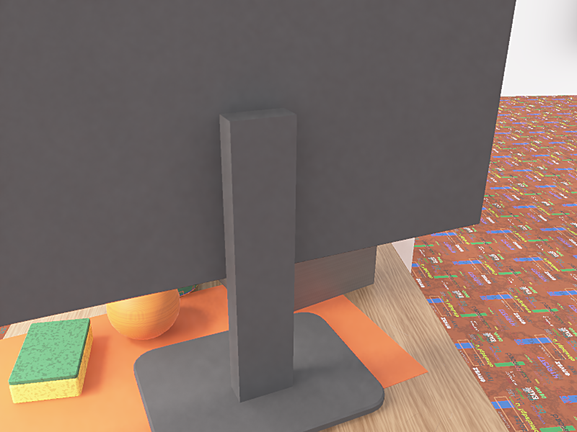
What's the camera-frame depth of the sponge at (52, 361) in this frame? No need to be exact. ~55 cm
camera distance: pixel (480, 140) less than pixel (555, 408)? Yes
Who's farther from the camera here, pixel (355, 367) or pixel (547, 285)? Pixel (547, 285)
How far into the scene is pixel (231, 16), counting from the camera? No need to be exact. ~41 cm
